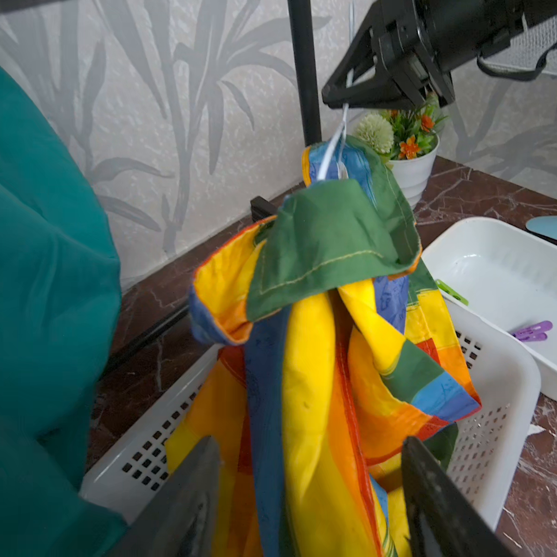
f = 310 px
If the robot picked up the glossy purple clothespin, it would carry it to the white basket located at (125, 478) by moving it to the left in the frame.
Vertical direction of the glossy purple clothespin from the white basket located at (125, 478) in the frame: up
